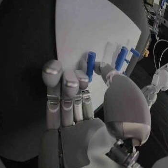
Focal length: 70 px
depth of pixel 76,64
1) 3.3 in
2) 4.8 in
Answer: 2
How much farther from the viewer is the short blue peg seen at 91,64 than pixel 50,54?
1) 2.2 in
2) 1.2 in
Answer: 2
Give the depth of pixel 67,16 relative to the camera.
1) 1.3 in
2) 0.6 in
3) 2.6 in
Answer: 3
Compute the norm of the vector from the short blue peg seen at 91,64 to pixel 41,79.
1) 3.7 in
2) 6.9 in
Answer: 1
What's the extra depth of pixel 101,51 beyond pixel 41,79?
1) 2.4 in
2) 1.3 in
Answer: 2
